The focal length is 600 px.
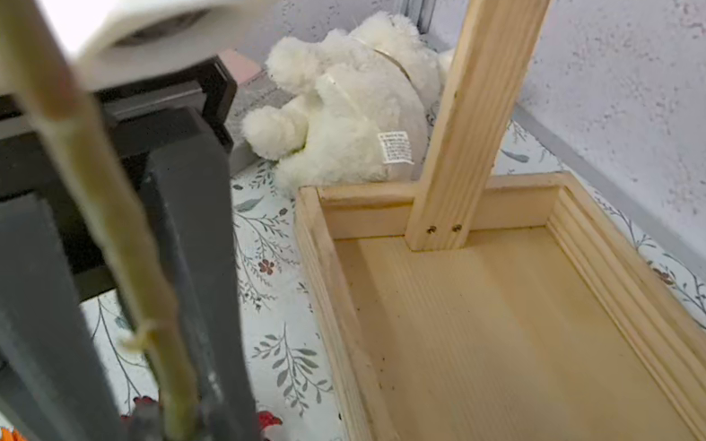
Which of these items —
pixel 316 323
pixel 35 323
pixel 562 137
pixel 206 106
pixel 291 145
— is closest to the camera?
pixel 35 323

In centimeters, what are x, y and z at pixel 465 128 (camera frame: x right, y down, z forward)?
(7.8, -6.6, 48.1)

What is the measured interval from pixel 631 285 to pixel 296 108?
0.285 m

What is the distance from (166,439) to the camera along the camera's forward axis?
91 millimetres

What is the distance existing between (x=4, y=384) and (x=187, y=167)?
64 mm

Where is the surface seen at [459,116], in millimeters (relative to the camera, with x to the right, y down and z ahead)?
(73, -73, 472)

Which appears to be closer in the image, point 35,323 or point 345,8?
point 35,323

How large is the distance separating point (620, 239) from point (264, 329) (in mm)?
282

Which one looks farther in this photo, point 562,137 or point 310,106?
point 562,137

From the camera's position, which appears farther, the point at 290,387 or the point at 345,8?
the point at 345,8

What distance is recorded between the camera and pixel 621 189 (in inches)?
27.82

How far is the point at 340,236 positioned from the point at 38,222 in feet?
1.403

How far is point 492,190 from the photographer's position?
563 millimetres

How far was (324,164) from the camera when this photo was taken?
54.6cm

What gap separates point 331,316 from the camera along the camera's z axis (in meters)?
0.450

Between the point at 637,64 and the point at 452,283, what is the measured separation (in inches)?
11.08

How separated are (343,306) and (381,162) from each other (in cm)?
13.2

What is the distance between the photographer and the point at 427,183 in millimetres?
516

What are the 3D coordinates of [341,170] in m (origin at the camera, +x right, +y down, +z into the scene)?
(-0.013, -0.042, 0.540)

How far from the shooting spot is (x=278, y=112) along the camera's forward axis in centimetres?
56.7

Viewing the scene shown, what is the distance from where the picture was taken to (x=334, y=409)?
0.458 m

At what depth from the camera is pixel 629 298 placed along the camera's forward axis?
537 mm

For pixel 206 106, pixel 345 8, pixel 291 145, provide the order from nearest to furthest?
pixel 206 106
pixel 291 145
pixel 345 8
